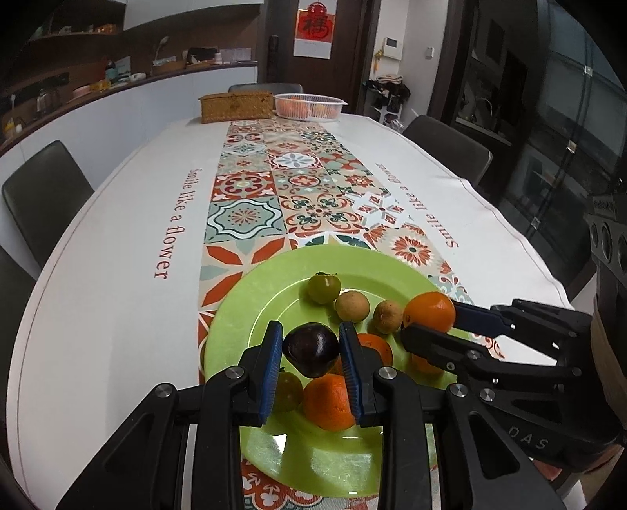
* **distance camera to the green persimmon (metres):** 0.199
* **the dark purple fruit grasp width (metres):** 0.026
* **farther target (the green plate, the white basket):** white basket
